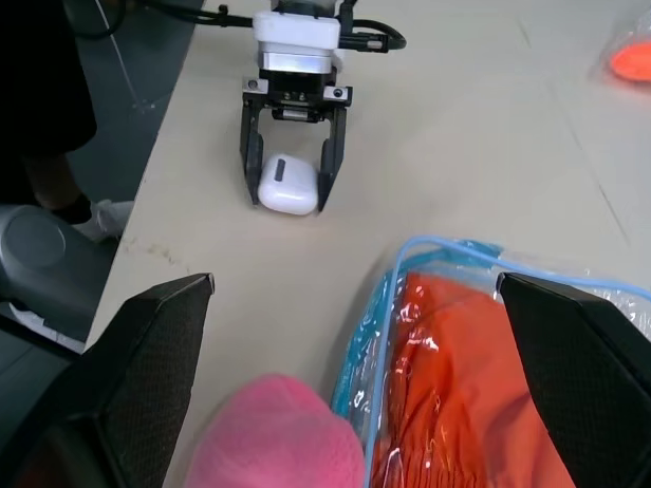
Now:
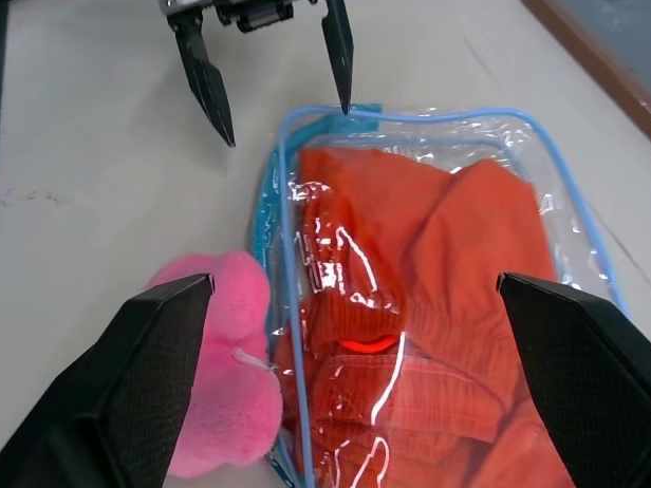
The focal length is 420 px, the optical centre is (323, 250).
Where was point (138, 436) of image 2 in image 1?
on the gripper
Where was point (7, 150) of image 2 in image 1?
[145, 199]
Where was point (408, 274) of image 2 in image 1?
[495, 456]
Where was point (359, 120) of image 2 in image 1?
[476, 262]
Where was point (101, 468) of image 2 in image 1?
on the gripper
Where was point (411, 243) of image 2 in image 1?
[505, 420]
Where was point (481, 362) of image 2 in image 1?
out of view
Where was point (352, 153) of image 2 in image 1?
[463, 296]
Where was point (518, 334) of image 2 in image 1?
on the gripper
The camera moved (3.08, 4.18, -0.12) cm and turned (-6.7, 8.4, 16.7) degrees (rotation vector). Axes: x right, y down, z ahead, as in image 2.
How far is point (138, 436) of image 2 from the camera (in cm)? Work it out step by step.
Same point in image 1: it moves with the camera, so can't triangulate
Depth by eye ≈ 6.3 cm
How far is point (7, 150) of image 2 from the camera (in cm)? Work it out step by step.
Same point in image 1: (145, 199)
Lens distortion: small
Without the rotation = (145, 199) rotated by (6.7, -8.4, -16.7) degrees = (49, 211)
Disparity in y = 211 − 150 = 61 px
Pixels from centre = 211 − 250 = -39 px
Depth = (focal length × move down − pixels from centre × move ahead) ÷ disparity = (420 × 4.18 − (-39) × (-0.12)) ÷ 61 = (1755.6 − 4.68) ÷ 61 = 1750.92 ÷ 61 = 28.7 cm
